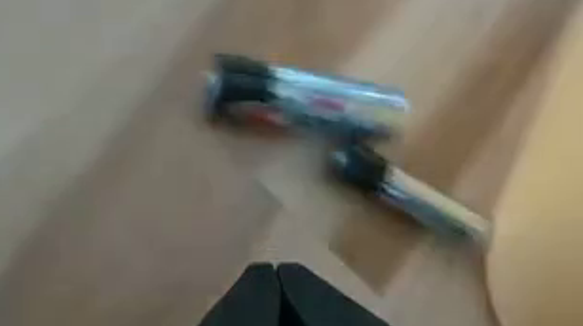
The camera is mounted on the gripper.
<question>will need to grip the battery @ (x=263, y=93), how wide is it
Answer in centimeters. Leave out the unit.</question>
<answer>1.4</answer>
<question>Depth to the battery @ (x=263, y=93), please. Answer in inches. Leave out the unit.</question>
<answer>5.8</answer>
